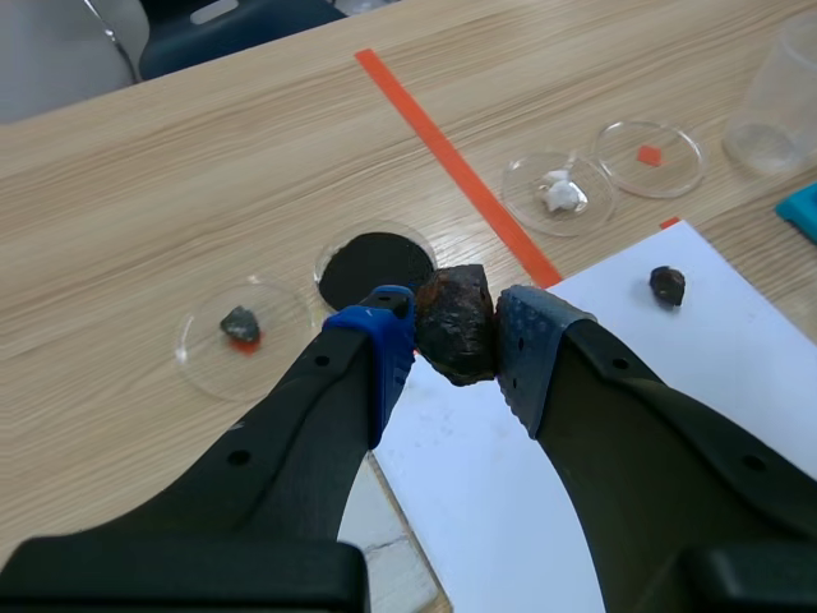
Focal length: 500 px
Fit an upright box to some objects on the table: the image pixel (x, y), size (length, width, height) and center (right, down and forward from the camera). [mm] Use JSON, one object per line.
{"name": "clear petri dish", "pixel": [555, 193], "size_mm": [88, 86, 16], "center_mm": [123, -98, 405]}

